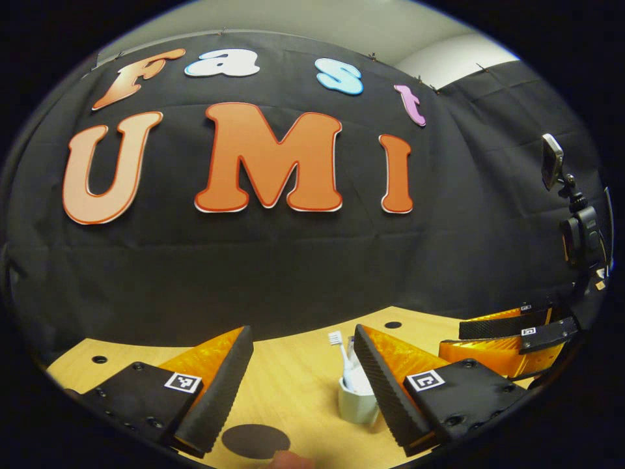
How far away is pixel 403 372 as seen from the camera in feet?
0.24

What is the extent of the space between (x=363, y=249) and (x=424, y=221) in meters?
0.36

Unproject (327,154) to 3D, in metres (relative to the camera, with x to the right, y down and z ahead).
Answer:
(0.045, -0.264, 0.556)

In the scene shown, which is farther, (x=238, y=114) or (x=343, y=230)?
(x=343, y=230)

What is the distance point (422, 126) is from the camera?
787mm

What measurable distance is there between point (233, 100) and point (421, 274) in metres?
0.99

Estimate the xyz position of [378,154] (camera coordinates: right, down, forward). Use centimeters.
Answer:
(23.6, -32.1, 65.3)

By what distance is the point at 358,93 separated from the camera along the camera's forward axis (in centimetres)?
59.7

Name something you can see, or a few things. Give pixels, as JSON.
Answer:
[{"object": "dark round coaster", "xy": [255, 440]}, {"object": "toothbrush", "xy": [346, 365]}, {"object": "cup", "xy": [355, 405]}]

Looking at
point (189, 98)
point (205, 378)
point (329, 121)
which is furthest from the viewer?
point (329, 121)

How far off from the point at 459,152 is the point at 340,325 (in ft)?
3.49

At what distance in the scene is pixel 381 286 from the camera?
69.8cm

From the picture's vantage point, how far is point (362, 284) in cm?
65.8

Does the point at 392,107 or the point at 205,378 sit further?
the point at 392,107

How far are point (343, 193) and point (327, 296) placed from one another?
1.153 ft

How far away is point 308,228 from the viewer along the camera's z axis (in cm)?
55.9

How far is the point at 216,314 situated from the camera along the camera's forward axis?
44.8 centimetres

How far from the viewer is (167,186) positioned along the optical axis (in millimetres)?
375
